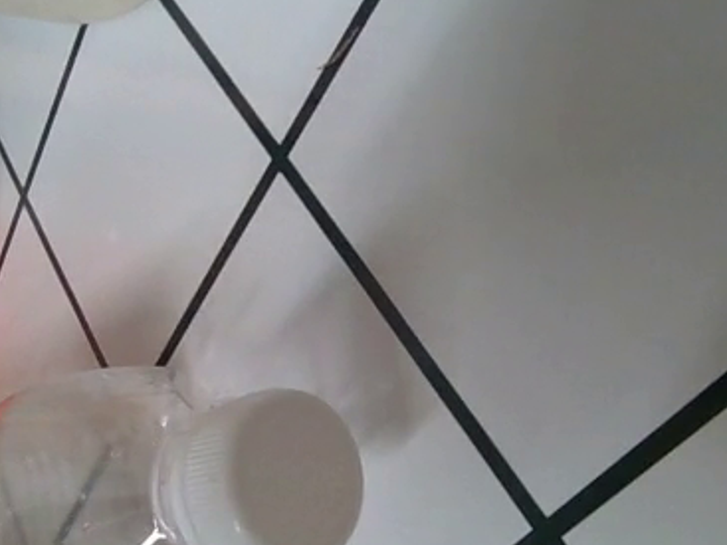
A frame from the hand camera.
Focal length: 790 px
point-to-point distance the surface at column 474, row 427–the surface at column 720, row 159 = 6.1 centimeters.
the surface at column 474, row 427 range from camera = 14.4 centimeters.
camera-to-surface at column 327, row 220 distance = 17.1 centimeters.
